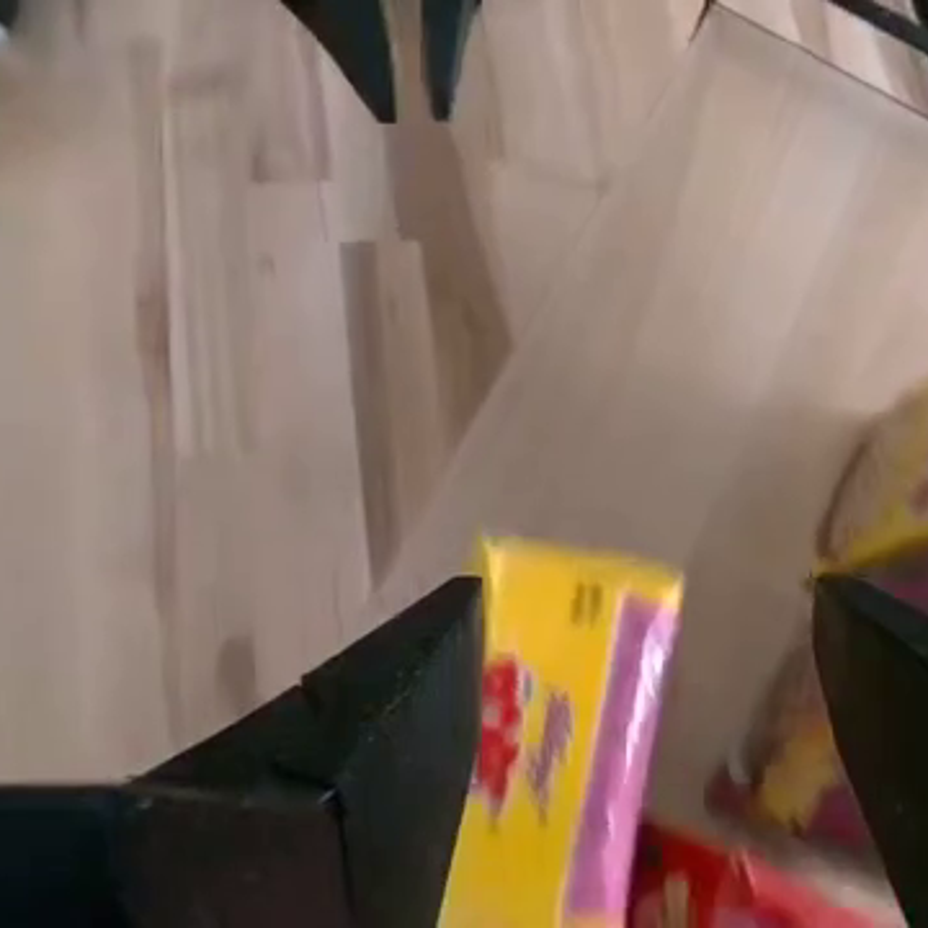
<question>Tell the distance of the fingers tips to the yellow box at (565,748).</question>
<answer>5.1 centimeters.</answer>
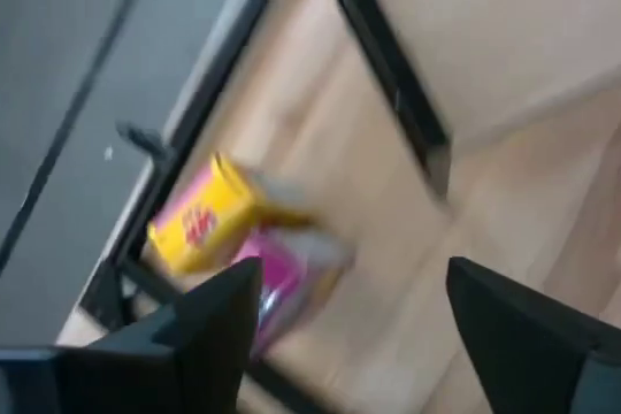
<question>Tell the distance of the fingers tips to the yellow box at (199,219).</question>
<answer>14.9 centimeters.</answer>
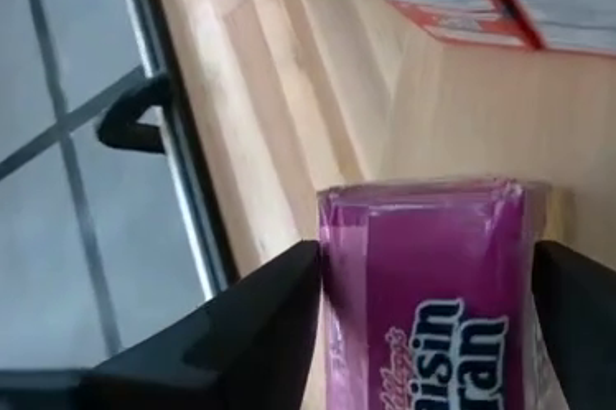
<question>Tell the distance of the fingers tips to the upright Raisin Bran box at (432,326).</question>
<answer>1.8 centimeters.</answer>
